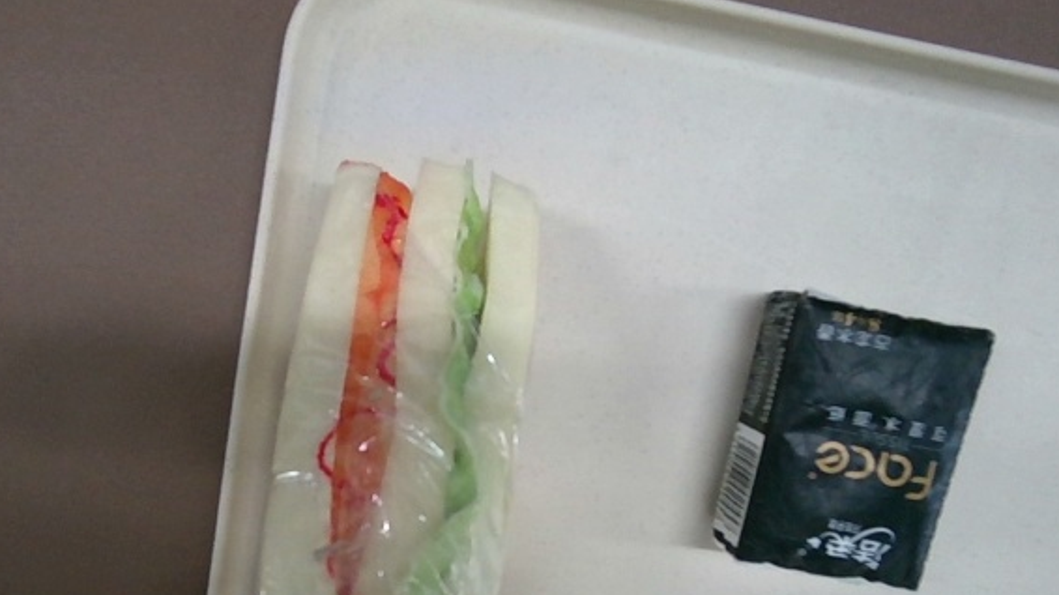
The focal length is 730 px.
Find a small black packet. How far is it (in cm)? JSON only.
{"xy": [852, 438], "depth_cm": 18.7}
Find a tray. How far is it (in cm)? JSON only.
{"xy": [672, 176], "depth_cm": 20.5}
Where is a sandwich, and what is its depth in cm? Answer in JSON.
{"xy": [390, 532], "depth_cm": 12.7}
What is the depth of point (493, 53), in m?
0.200
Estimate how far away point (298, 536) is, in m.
0.124
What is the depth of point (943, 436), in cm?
18.7
